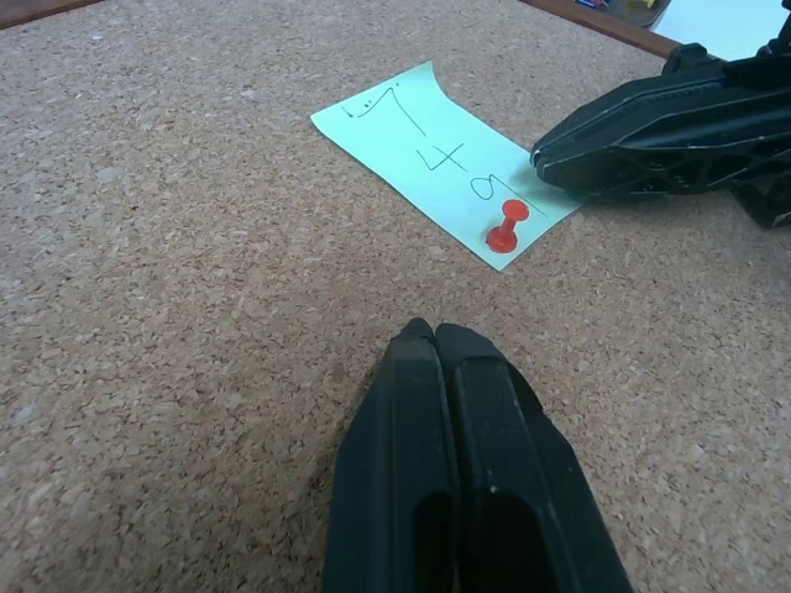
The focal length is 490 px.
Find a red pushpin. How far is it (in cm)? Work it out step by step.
Pixel: (501, 237)
Edge pixels: (496, 252), (521, 202)
Size in pixels = sqrt((521 - 496)^2 + (252 - 202)^2) = 56 px
Real size ≈ 1.4 cm
Depth = focal length * real size / size in pixels = 490 * 1.4 / 56 = 12.2 cm
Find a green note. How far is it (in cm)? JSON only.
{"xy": [446, 161], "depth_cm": 14.9}
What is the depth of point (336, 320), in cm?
10.8
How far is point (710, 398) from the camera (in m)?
0.111
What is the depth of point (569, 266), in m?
0.130
